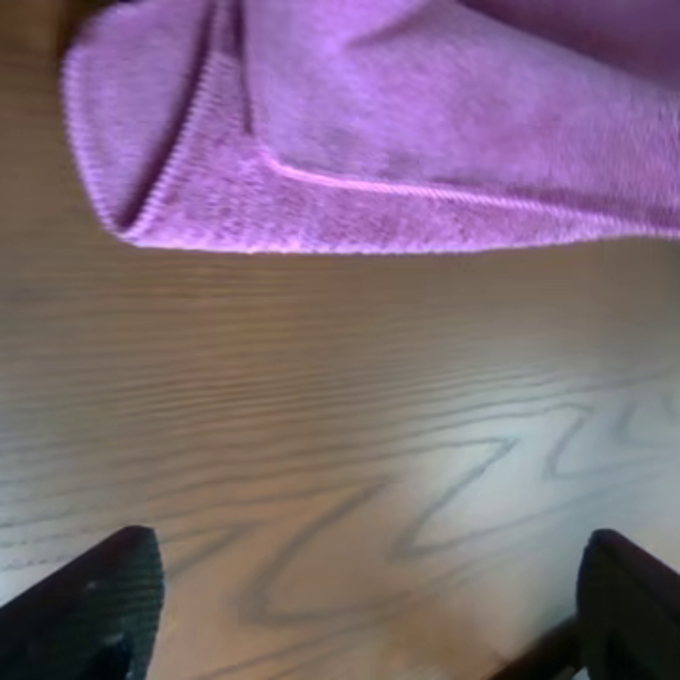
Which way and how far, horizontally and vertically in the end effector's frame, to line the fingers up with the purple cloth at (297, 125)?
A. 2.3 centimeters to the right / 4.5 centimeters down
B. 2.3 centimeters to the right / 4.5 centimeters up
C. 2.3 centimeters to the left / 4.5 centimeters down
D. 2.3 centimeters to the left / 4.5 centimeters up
D.
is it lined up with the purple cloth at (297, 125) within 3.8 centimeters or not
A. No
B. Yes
A.
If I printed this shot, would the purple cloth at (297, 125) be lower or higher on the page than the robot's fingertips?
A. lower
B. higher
B.
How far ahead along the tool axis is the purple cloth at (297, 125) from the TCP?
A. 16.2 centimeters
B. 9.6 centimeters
A.
